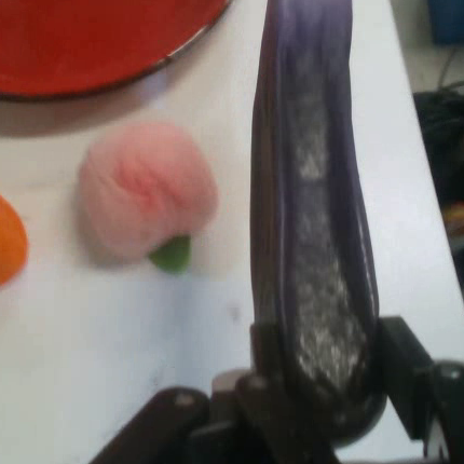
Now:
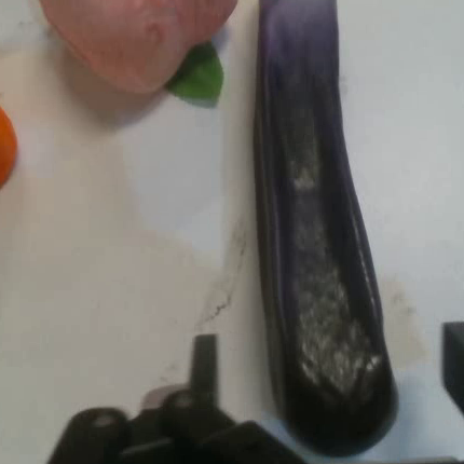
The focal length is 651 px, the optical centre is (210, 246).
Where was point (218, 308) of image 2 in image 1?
hidden
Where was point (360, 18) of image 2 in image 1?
hidden
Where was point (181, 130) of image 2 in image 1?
[147, 287]
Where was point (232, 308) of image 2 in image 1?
hidden
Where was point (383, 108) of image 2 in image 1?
hidden
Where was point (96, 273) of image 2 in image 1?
[49, 374]
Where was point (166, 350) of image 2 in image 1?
[78, 448]
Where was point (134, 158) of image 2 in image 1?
[106, 296]
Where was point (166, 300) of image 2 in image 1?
[91, 411]
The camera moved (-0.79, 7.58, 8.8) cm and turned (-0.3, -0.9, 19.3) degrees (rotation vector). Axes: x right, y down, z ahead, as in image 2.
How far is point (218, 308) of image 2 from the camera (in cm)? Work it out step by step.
In image 1: hidden, so can't triangulate
Depth ≈ 24.1 cm
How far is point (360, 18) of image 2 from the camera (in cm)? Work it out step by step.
In image 1: hidden, so can't triangulate
Depth ≈ 26.6 cm
